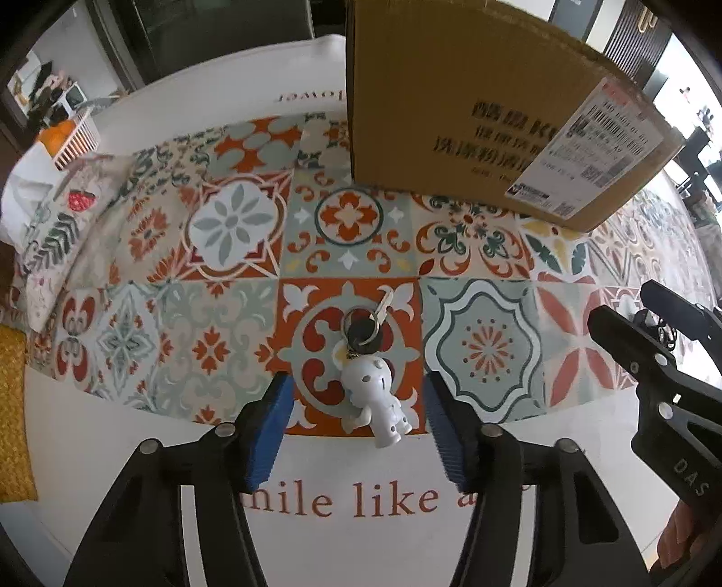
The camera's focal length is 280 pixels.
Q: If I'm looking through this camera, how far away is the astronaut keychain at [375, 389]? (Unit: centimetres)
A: 13.6 centimetres
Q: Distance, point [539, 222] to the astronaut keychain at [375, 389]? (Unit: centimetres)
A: 19.9 centimetres
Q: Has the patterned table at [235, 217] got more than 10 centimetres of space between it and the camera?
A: yes
